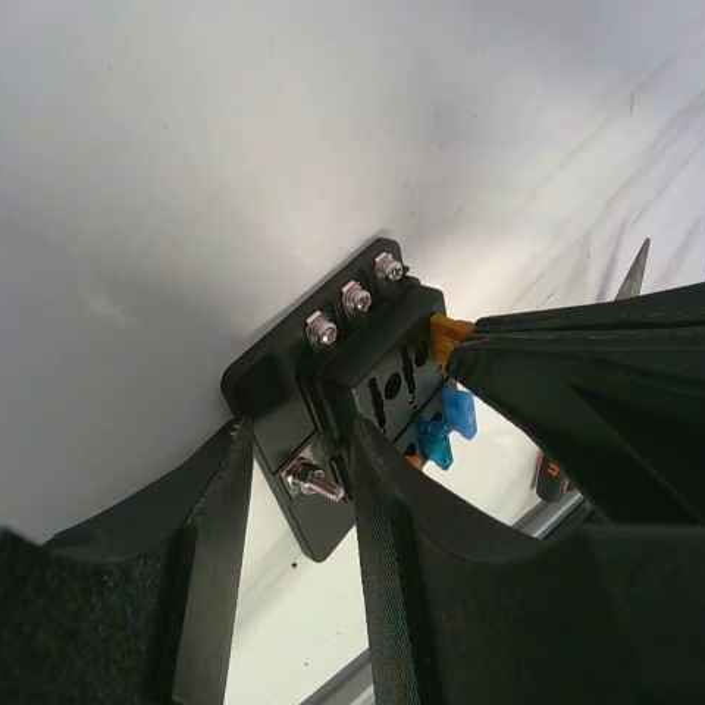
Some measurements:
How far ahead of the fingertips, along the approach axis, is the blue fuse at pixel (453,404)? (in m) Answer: 0.02 meters
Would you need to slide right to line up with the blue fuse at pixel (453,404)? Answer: Yes
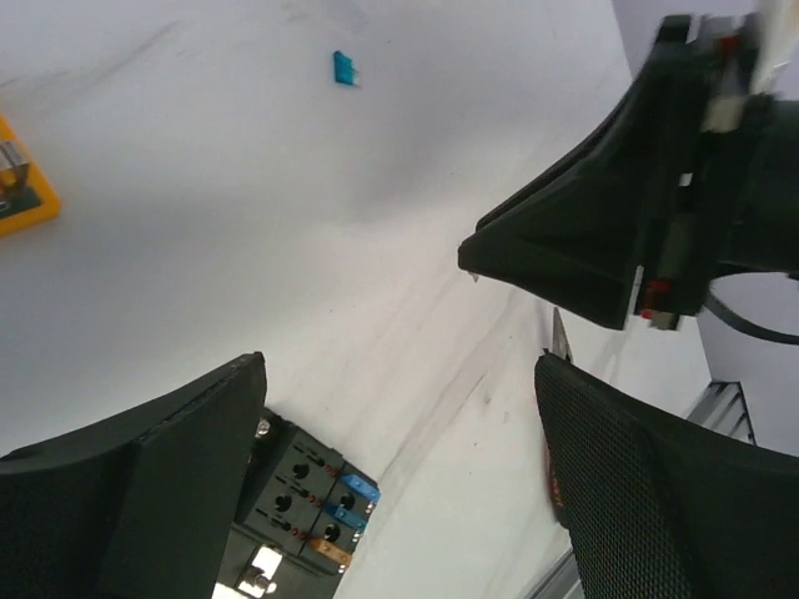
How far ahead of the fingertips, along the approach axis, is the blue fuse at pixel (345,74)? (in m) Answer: 0.21 meters
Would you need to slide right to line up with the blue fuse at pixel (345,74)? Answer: No
